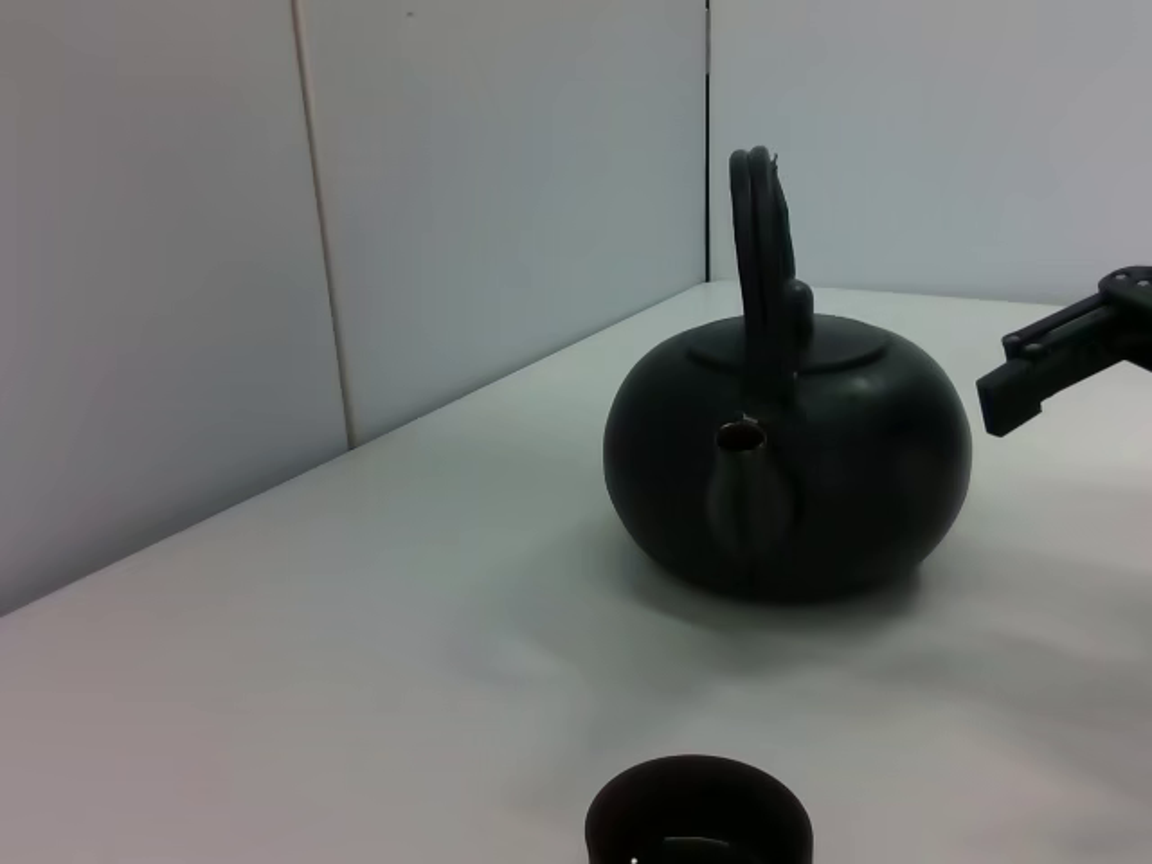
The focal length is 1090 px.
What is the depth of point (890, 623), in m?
0.377
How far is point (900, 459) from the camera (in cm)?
35.4
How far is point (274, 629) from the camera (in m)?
0.400
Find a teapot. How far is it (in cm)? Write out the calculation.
Location: (789, 445)
Edge pixels: (670, 338), (967, 481)
Size in the image = sqrt((967 - 670)^2 + (481 - 338)^2) = 330 px
True size: about 11.4 cm
Distance from the camera = focal length * true size / size in the image = 1090 * 11.4 / 330 = 37.7 cm
